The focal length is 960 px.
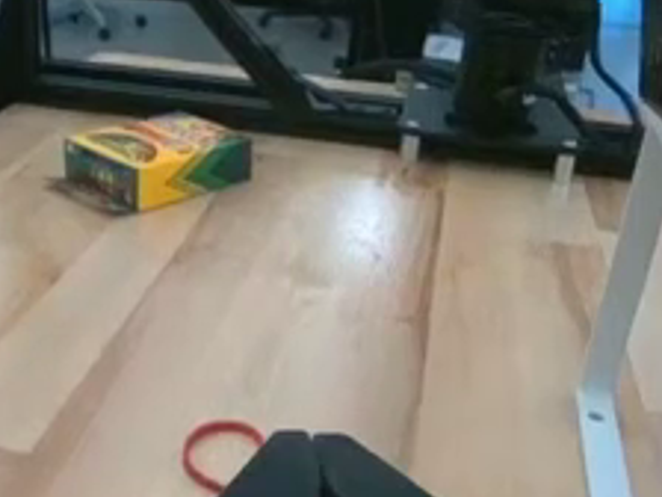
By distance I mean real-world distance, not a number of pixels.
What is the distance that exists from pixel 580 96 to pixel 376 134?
7.08 inches

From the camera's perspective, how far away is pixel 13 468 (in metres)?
0.337

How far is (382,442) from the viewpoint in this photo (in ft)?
1.245

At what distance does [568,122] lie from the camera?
729 millimetres

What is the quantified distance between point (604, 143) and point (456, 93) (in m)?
0.111

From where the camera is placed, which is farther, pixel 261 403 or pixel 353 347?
pixel 353 347

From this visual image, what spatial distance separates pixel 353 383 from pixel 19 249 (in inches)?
8.06

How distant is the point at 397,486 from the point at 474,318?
0.400 m

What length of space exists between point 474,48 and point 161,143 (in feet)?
0.768

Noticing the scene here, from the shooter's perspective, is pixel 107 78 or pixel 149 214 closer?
pixel 149 214

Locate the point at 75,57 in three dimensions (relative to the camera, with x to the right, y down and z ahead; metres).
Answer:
(-0.217, -0.160, 0.805)

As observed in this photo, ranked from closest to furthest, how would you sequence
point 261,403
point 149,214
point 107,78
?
point 261,403
point 149,214
point 107,78

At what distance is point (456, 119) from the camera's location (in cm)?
71.4

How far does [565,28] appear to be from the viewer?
26.61 inches

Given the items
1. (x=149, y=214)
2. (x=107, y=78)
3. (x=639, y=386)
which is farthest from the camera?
(x=107, y=78)

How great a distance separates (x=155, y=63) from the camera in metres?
0.810

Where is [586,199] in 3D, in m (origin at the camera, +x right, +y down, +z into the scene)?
(0.165, -0.031, 0.652)

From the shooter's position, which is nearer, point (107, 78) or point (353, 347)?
point (353, 347)

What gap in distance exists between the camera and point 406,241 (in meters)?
0.562

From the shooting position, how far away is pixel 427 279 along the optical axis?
51.9 centimetres

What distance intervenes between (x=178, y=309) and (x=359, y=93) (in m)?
0.360

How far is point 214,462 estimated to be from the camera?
0.355 m

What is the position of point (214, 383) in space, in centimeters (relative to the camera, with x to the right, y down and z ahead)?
(-5.0, 5.7, 40.4)
